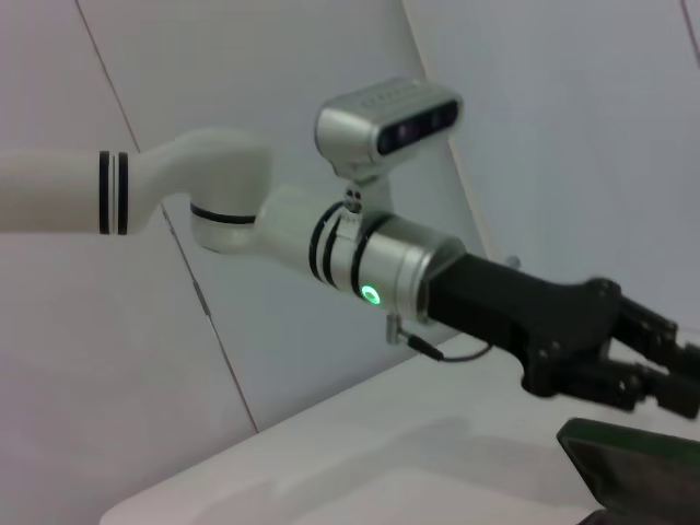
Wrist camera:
Of the pair point (x=182, y=108) and point (x=668, y=205), the one farther out is point (x=182, y=108).
Point (x=383, y=362) has a depth from the camera of 903 millimetres.
Point (x=1, y=323) appears at a camera distance of 735 millimetres.
In this image, the depth of point (x=221, y=301) is roughly 821 millimetres.
Going straight from point (x=383, y=362) to point (x=146, y=376) covers 308 millimetres.
Seen from the camera, point (x=146, y=376) lies at a depth of 791 millimetres.
Point (x=25, y=499) is at a depth of 748 millimetres.
